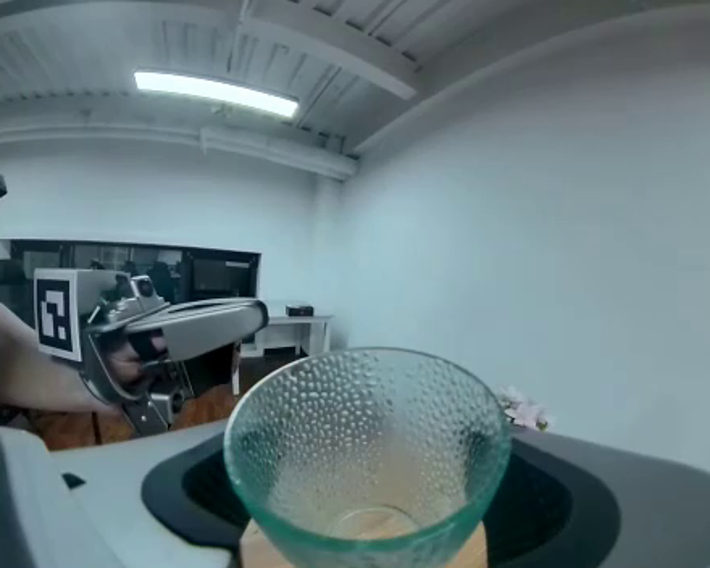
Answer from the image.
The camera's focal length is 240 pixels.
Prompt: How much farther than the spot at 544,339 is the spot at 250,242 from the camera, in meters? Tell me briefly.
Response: Roughly 1.67 metres farther from the camera.

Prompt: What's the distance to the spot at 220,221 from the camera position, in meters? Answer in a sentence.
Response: It's roughly 2.30 metres from the lens.

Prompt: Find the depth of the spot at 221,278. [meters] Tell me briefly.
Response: Looks like 2.56 metres.

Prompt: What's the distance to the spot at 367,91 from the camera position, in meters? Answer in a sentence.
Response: The spot at 367,91 sits about 1.68 metres away.

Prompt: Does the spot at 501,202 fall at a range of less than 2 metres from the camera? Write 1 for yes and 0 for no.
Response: 1

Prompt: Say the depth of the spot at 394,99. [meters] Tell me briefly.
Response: Depth: 1.55 metres.

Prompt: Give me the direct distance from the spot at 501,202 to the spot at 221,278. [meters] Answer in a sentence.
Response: I get 2.68 metres.

